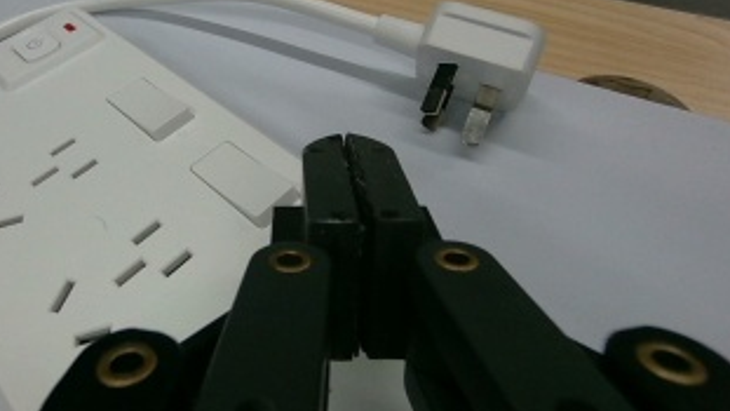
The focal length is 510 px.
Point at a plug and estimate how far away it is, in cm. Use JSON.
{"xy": [482, 45], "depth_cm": 15.2}
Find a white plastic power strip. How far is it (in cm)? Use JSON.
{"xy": [88, 189], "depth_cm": 13.7}
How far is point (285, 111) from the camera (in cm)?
18.7
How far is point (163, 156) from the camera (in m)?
0.142
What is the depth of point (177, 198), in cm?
13.2
